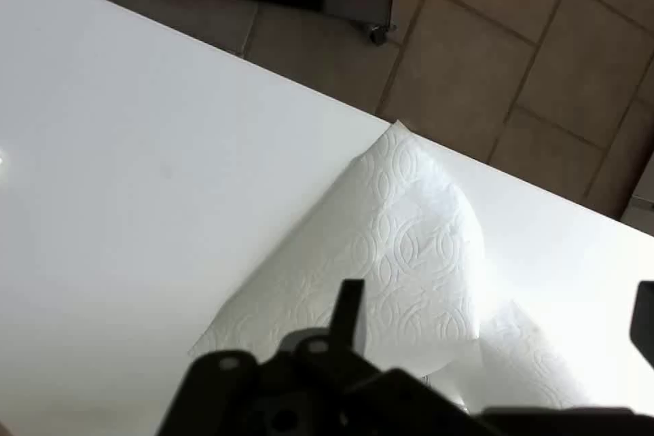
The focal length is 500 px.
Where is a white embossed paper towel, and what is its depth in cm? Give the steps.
Pixel: (388, 231)
Opposite edges: (291, 233), (440, 367)
Size in pixels = √((440 − 291)² + (367 − 233)²) = 200 px
Physical size ≈ 17.4 cm
Depth = focal length × physical size / size in pixels = 500 × 17.4 / 200 = 43.5 cm
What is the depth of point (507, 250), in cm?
49.6
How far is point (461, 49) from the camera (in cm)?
112.2
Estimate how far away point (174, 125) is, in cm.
39.0
